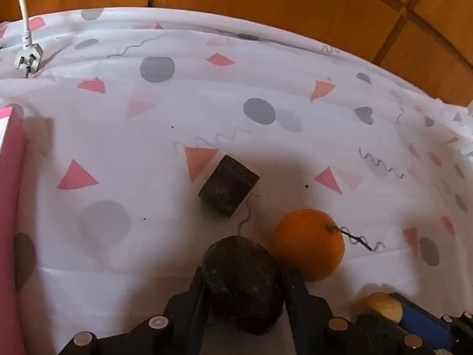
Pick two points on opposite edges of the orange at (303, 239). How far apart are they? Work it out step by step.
True size ≈ 4.0 cm
Edge pixels: (277, 224), (340, 261)
Apparent size = √((340 − 277)² + (261 − 224)²) = 73 px
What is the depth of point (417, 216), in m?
0.21
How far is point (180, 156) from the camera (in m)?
0.17
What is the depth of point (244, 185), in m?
0.13
